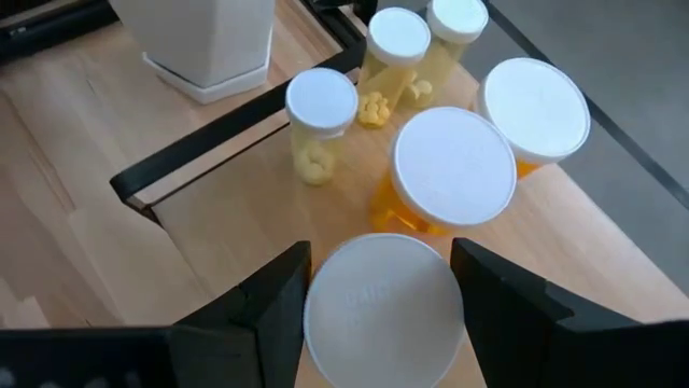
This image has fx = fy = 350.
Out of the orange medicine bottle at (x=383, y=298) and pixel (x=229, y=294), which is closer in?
It's pixel (x=229, y=294).

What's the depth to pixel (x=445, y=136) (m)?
Around 0.12 m.

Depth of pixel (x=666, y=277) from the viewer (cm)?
Close to 19 cm.

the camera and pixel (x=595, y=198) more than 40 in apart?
Yep.

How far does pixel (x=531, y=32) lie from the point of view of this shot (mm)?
About 1625 mm from the camera.

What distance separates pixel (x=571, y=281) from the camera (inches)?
Depth: 7 in.

